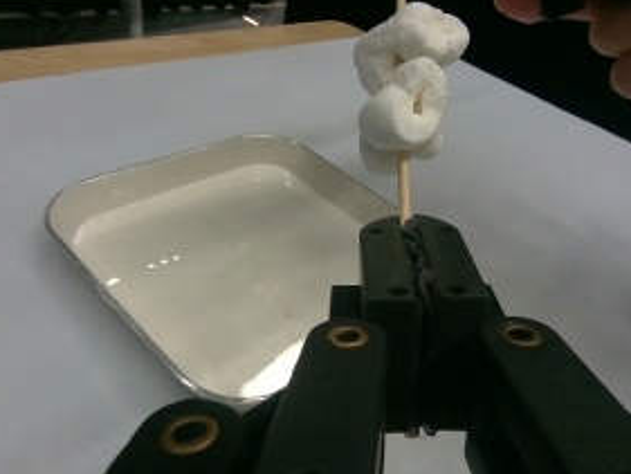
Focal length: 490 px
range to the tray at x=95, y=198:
24.9cm
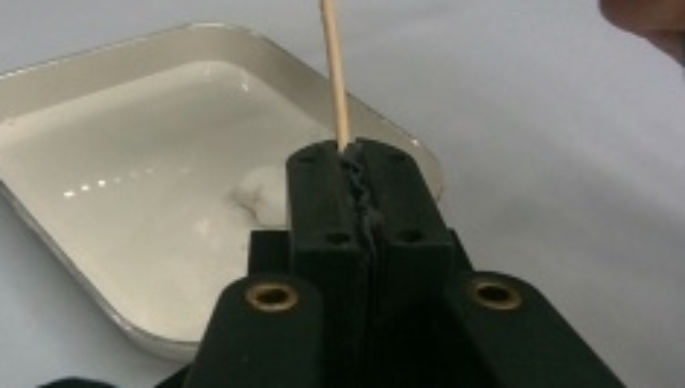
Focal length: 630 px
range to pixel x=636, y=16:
17.3cm
